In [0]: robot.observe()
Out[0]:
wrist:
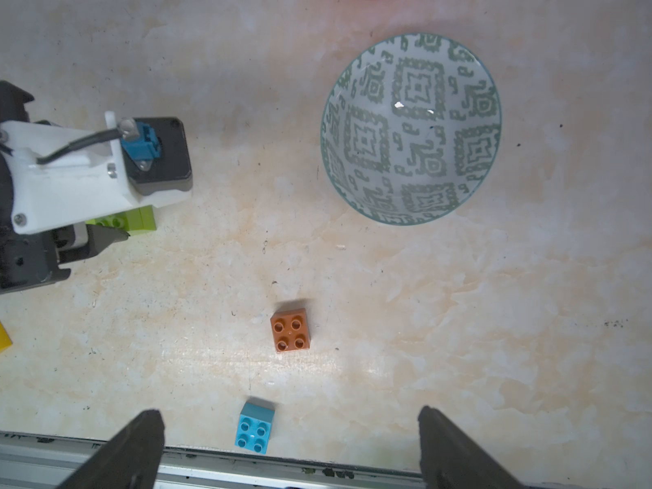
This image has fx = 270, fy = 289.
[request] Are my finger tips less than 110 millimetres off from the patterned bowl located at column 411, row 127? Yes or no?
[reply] No.
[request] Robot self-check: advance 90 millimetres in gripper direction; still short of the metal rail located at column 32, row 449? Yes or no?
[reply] Yes.
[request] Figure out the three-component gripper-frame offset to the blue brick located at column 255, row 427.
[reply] Left by 36 millimetres, down by 161 millimetres, forward by 104 millimetres.
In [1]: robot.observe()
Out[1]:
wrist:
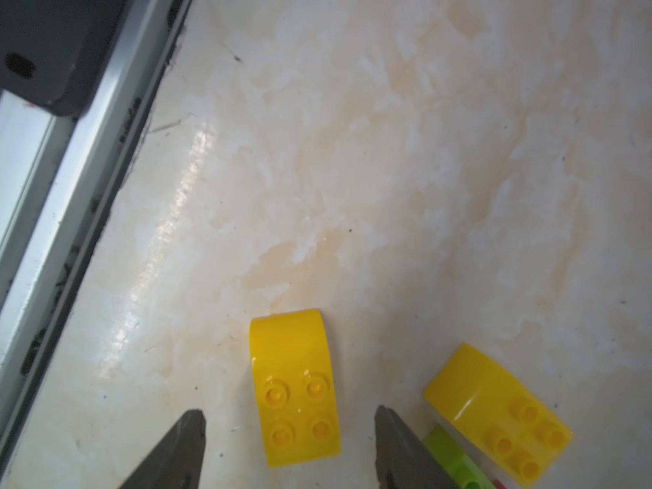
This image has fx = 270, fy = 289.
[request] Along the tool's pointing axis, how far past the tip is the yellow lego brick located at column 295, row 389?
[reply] 11 millimetres.
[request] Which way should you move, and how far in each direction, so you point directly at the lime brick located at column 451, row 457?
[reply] Right by 70 millimetres, down by 38 millimetres.
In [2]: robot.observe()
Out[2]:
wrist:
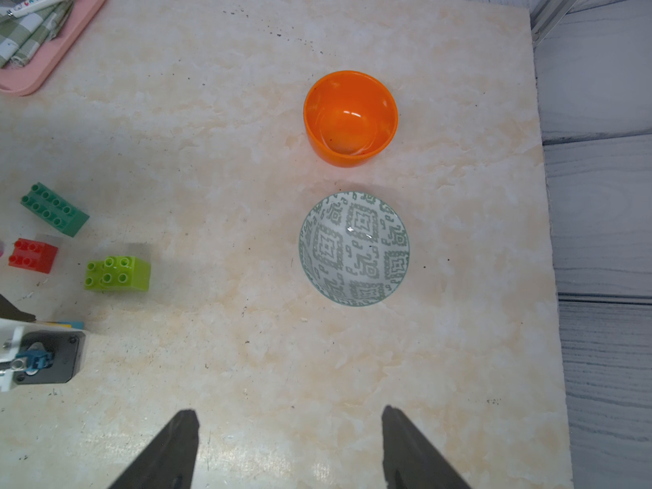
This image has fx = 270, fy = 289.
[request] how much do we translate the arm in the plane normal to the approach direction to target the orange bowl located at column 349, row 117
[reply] Right by 77 millimetres, up by 82 millimetres.
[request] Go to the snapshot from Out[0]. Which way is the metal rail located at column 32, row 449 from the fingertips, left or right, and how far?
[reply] Left by 307 millimetres.
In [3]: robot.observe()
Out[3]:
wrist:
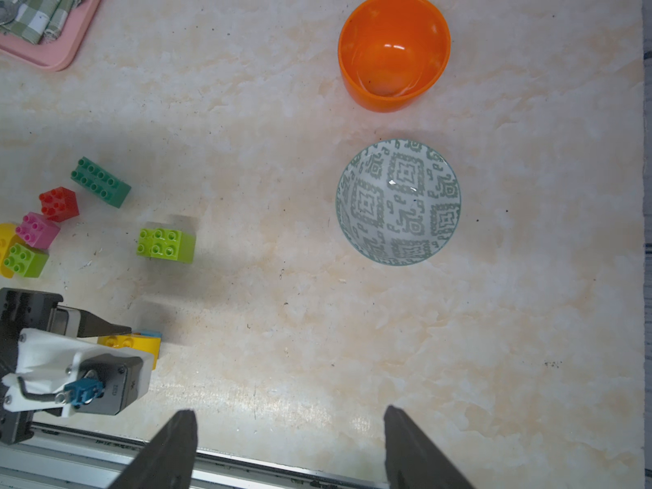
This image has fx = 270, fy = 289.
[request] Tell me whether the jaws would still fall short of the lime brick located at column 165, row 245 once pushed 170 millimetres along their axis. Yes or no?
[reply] Yes.
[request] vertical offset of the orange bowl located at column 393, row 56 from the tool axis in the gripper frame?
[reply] Up by 141 millimetres.
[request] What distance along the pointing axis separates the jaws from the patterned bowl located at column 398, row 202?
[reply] 230 millimetres.
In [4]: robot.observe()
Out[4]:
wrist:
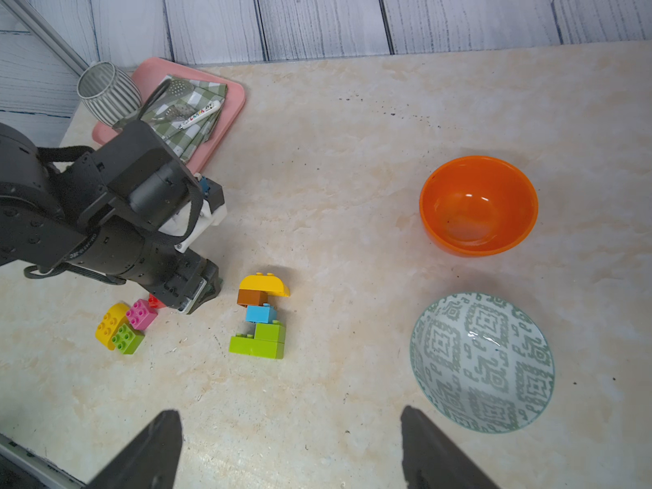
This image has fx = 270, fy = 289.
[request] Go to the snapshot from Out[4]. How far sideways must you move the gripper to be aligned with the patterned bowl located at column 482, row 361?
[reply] Right by 196 millimetres.
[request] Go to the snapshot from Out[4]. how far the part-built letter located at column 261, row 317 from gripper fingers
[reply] 257 millimetres.
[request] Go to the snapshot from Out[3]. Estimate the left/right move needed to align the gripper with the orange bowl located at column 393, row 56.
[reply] Right by 110 millimetres.
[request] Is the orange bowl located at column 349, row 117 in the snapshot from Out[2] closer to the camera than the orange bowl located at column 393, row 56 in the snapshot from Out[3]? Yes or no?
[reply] No.
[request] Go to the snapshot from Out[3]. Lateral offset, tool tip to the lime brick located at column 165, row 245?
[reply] Left by 144 millimetres.
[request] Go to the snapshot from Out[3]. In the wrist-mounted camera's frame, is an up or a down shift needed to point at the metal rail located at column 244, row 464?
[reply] Down.
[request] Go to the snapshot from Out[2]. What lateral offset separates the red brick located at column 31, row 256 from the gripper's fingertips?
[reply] Left by 301 millimetres.
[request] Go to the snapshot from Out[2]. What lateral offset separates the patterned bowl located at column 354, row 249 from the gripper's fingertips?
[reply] Right by 74 millimetres.
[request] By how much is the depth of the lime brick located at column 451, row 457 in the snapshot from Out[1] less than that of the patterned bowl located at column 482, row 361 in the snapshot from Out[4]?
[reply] 164 millimetres.
